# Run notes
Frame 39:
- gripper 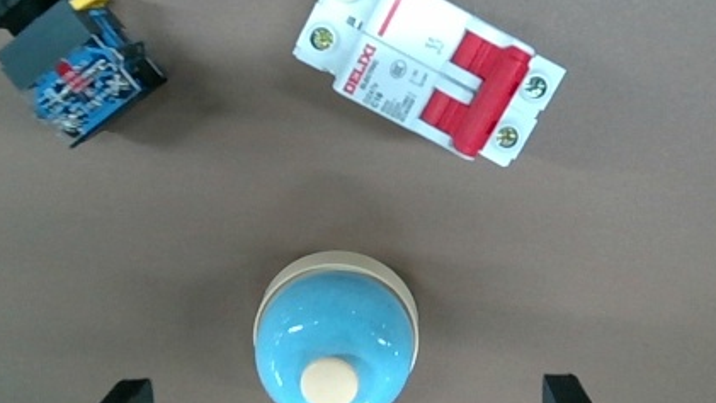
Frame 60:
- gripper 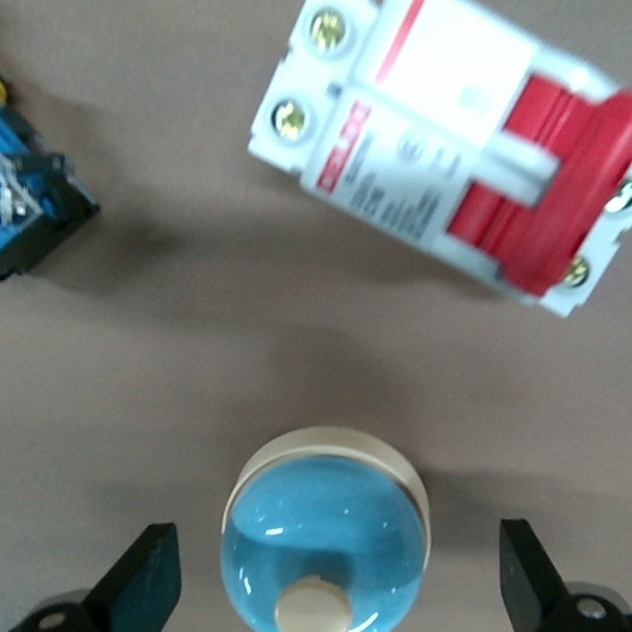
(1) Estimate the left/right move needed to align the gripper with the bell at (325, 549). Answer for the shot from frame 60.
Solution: left by 0.2 cm
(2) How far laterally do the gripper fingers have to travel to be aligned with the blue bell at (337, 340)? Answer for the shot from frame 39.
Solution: left by 0.7 cm
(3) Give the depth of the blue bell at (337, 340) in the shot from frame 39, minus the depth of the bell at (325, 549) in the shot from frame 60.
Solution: 8.8 cm
